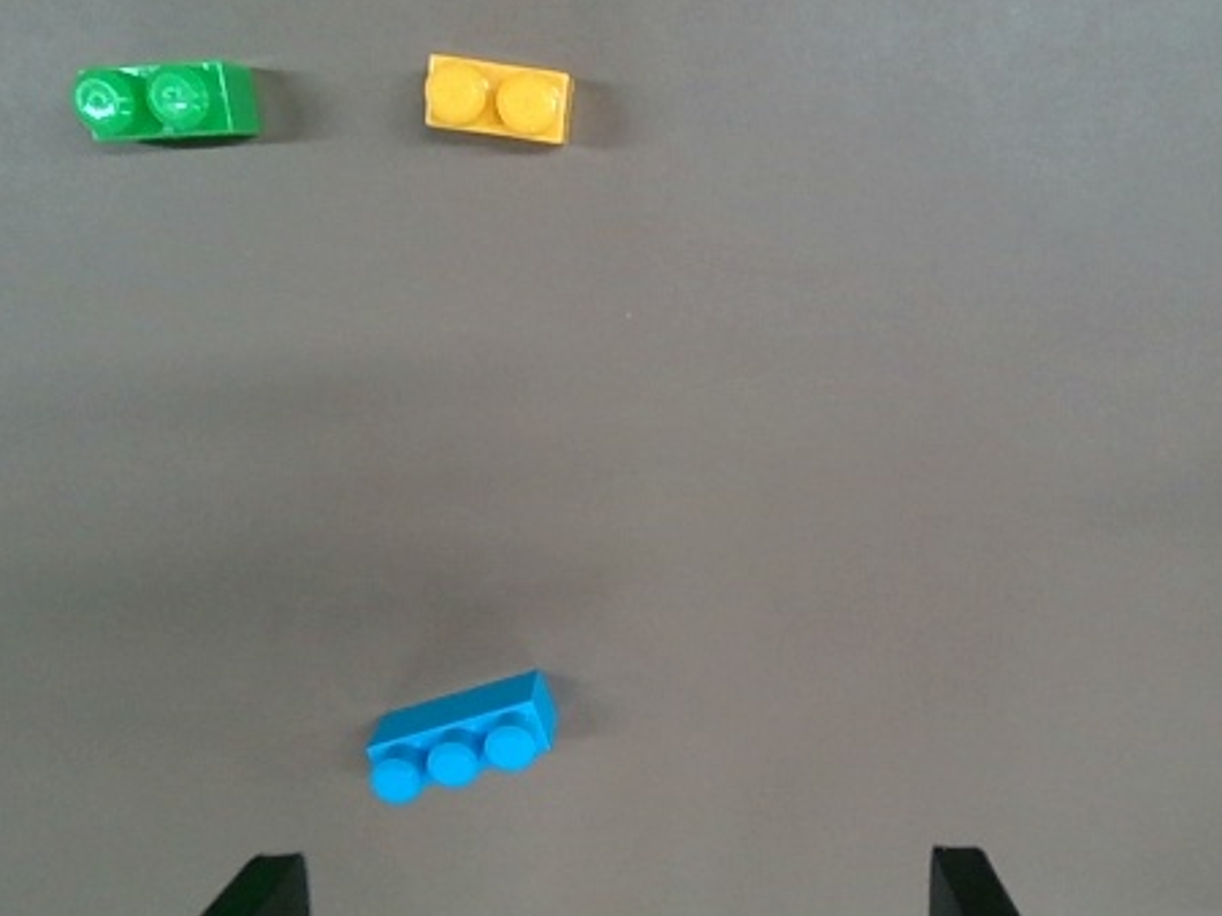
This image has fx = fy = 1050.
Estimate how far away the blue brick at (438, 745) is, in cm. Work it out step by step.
Actual size ≈ 9.9 cm
Endpoints: (368, 767), (553, 712)
Apparent size = √((553 − 368)² + (767 − 712)²) = 193 px
Depth = focal length × actual size ÷ apparent size = 1050 × 9.9 ÷ 193 = 53.9 cm
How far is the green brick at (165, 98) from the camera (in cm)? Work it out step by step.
Actual size ≈ 3.2 cm
Endpoints: (164, 62), (167, 138)
Apparent size = √((167 − 164)² + (138 − 62)²) = 76 px
Depth = focal length × actual size ÷ apparent size = 1050 × 3.2 ÷ 76 = 44.2 cm
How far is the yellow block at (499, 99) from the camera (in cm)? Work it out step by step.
Actual size ≈ 6.4 cm
Endpoints: (425, 89), (570, 109)
Apparent size = √((570 − 425)² + (109 − 89)²) = 146 px
Depth = focal length × actual size ÷ apparent size = 1050 × 6.4 ÷ 146 = 46.0 cm
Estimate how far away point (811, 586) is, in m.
0.588
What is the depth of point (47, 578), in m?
0.564
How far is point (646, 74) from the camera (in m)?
0.509
